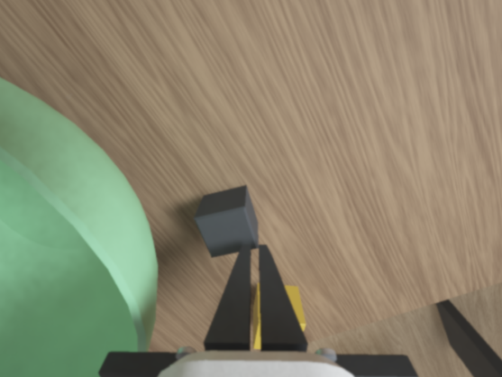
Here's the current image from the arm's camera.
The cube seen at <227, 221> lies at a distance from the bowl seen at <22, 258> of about 15.0 cm.
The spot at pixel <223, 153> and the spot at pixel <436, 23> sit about 11.2 cm from each other.
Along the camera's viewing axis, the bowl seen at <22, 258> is 15.1 cm out.
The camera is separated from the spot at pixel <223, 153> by 12.7 cm.
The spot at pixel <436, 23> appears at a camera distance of 10.2 cm.
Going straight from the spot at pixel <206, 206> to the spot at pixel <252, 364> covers 8.4 cm.
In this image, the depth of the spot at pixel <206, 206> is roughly 12.4 cm.
